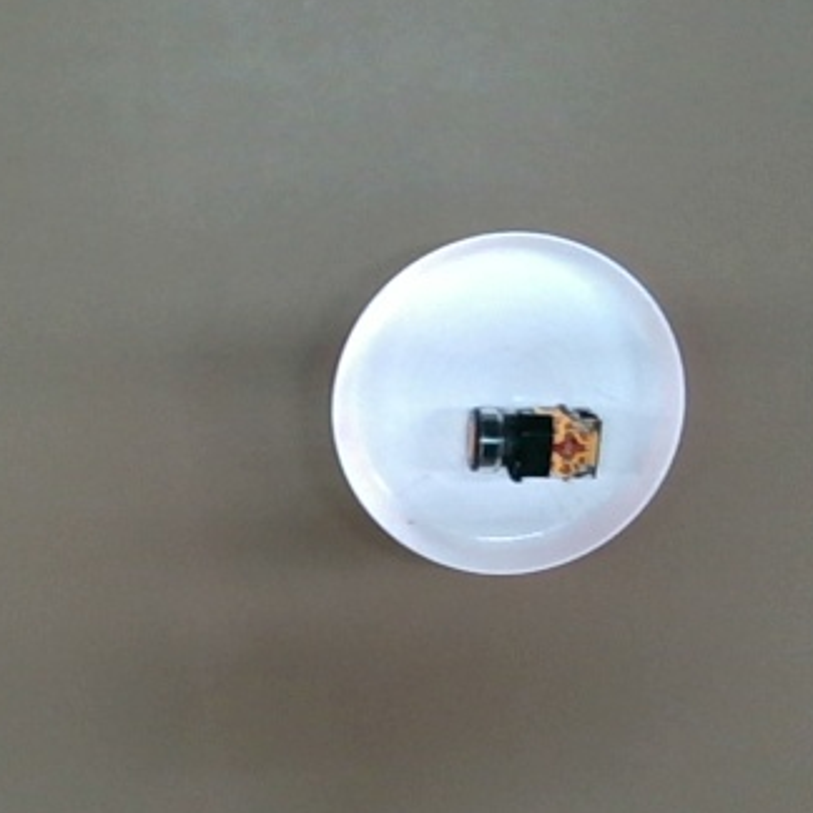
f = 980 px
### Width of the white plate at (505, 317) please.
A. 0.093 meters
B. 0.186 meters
B

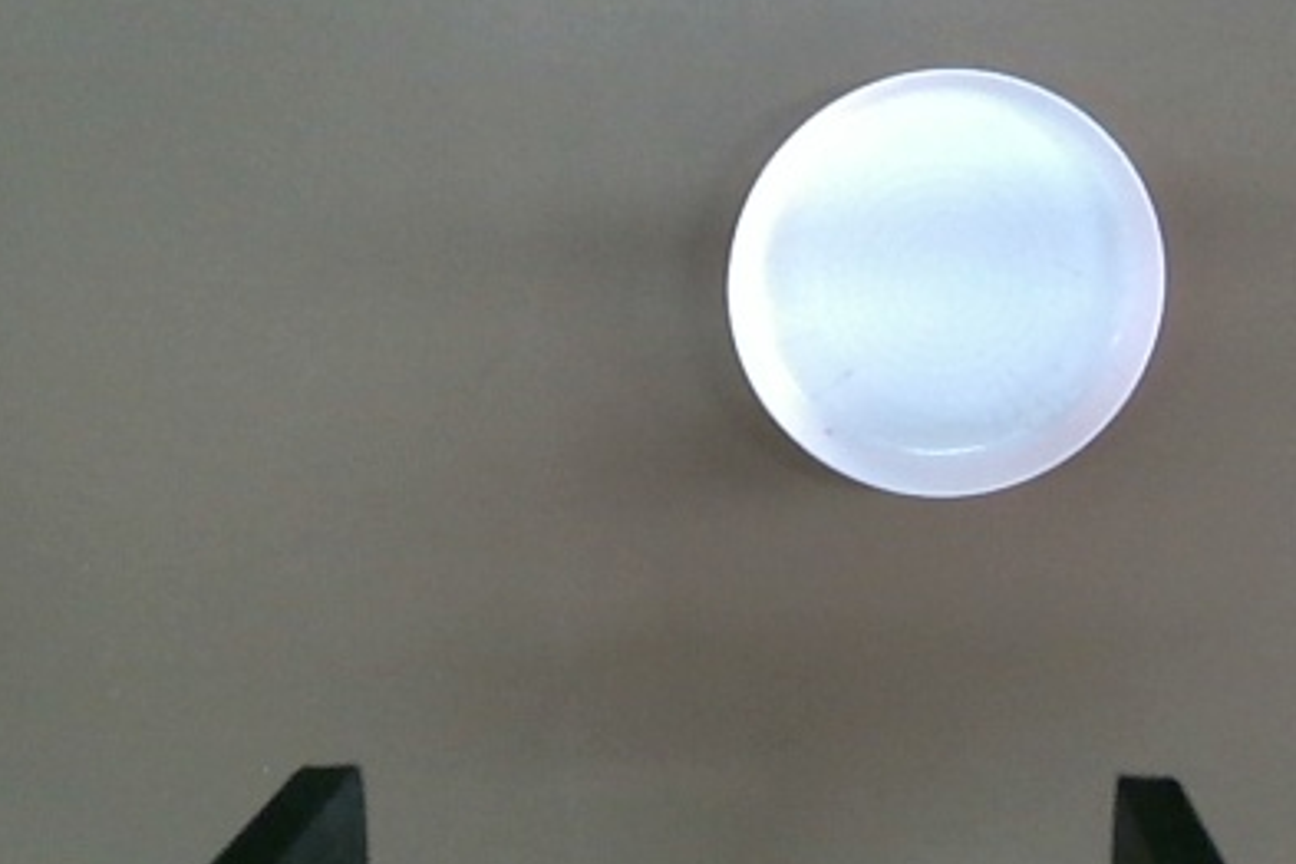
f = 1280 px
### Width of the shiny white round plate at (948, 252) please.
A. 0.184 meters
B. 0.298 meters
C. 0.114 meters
A

